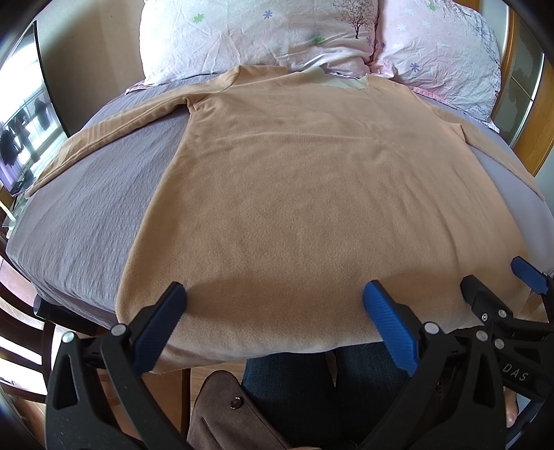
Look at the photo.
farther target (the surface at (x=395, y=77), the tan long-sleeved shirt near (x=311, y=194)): The surface at (x=395, y=77)
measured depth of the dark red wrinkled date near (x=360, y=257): Not in this picture
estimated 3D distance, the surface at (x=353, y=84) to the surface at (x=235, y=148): 302 mm
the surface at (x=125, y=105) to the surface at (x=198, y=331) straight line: 453 mm
